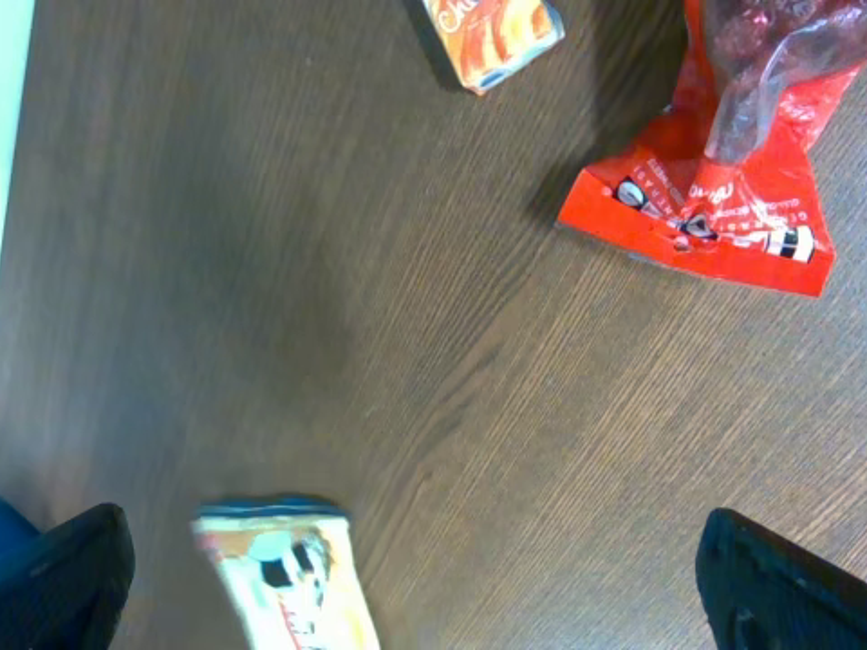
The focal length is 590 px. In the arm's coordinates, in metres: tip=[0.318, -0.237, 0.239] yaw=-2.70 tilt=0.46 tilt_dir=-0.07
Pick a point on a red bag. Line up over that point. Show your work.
Red bag: at (703, 201)
Where the gripper would land: (595, 299)
Gap right in the picture ≈ 0.046 m
Gap up in the picture ≈ 0.052 m
Picture right, in the arm's axes = (cos(yaw), sin(yaw)) = (cos(-2.70), sin(-2.70)) = (-0.904, -0.427)
Picture up, in the arm's axes = (-sin(yaw), cos(yaw)) = (0.427, -0.904)
Move = gap right × picture right + gap up × picture up = 0.046 × (-0.904, -0.427) + 0.052 × (0.427, -0.904) = (-0.019, -0.067) m
Goal = tip + move = (0.318, -0.237) + (-0.019, -0.067) = (0.299, -0.304) m
Distance to move = √((-0.019)² + (-0.067)²) = 0.070 m
Already lined up (within 0.02 m)? 0.070 ≥ 0.02, so no
